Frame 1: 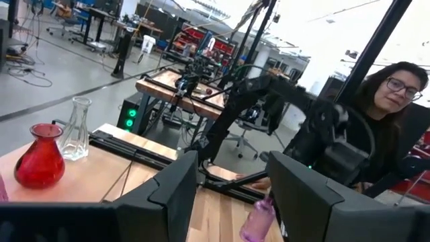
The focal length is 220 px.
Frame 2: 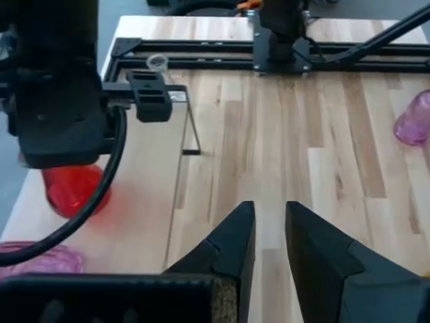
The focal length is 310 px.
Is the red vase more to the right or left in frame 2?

left

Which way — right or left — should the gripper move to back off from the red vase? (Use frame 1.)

right

